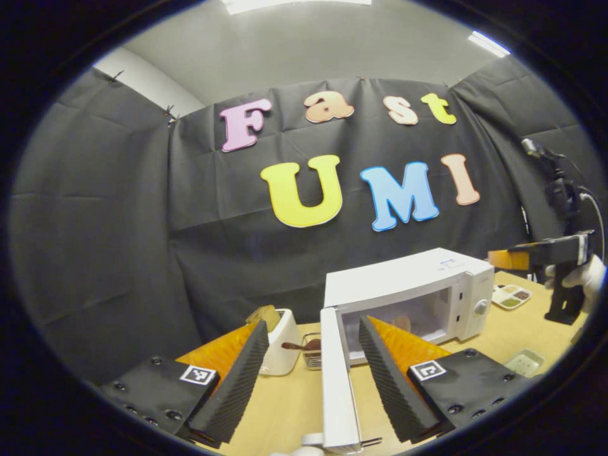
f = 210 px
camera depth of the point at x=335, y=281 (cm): 58.1
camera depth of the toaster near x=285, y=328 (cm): 51.9
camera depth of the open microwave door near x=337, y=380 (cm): 17.8
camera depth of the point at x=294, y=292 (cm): 80.1
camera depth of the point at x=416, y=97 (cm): 85.4
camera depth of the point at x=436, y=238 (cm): 80.1
